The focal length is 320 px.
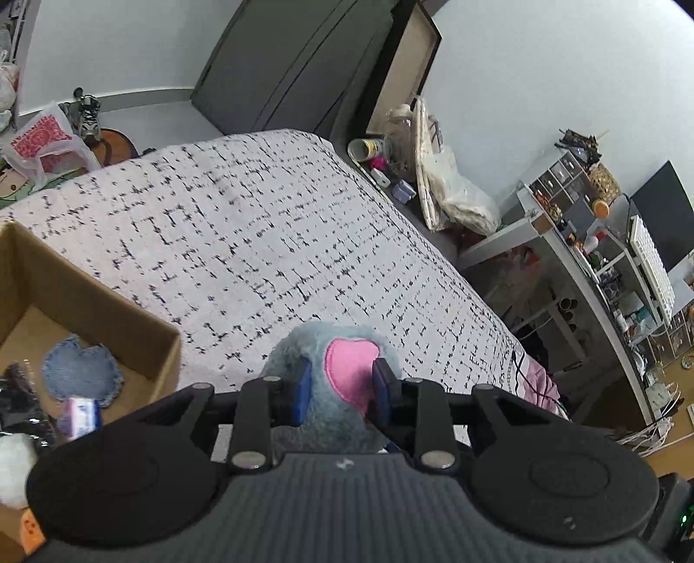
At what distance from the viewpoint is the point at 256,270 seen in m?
0.347

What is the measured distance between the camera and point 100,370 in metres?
0.182

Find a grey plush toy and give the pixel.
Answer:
(334, 347)

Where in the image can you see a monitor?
(663, 216)

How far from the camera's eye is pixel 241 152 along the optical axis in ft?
1.462

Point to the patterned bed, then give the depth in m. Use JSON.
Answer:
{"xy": [260, 225], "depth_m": 0.386}

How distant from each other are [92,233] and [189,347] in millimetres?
157

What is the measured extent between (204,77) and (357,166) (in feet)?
3.672

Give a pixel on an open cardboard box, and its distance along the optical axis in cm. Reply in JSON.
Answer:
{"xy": [87, 299], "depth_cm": 15.5}

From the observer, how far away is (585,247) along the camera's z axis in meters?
0.812

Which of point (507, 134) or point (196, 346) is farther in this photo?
point (507, 134)

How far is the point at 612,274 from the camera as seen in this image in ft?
2.430

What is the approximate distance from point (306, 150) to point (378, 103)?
28.9cm

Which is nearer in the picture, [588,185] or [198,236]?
[198,236]

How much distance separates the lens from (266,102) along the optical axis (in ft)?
3.859

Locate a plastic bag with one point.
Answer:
(44, 147)

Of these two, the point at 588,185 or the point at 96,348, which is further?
the point at 588,185

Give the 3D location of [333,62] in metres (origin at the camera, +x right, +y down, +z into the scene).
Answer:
(-0.038, -0.855, 0.997)

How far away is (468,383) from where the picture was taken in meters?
0.434

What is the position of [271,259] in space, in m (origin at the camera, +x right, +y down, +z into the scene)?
(-0.085, -0.035, 0.369)

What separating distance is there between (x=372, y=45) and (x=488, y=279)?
762 millimetres

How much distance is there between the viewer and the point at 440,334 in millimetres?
483
